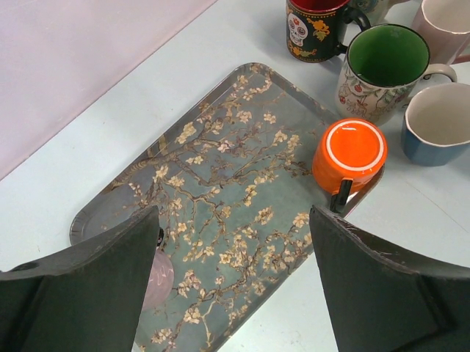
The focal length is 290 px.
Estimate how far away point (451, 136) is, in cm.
39.9
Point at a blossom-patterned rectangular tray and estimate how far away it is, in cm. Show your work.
Position in the image: (228, 177)
Opposite edges: (154, 143), (283, 280)
Span in pixels = √((283 - 154)² + (280 - 143)²) = 188 px
Actual span ≈ 30.6 cm
Distance from the camera = focal length × actual span / span in pixels = 290 × 30.6 / 188 = 47.2 cm
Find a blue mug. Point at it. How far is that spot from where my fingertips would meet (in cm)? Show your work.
Where the fingertips would meet: pixel (233, 212), depth ≈ 14.9 cm
Blue mug: pixel (436, 122), depth ≈ 39.9 cm
Forward = object depth - fingertip depth = 39.9 - 14.9 = 25.0 cm
Right of the fingertips ≈ 28.2 cm
Down from the fingertips ≈ -9.6 cm
Total distance = √(forward² + right² + down²) = √(25.0² + 28.2² + (-9.6)²) = 38.9 cm
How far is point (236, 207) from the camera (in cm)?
44.8
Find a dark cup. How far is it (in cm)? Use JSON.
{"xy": [317, 22], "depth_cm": 42.6}
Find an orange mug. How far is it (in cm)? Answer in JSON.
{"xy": [349, 157], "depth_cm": 36.1}
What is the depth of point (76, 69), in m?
0.49
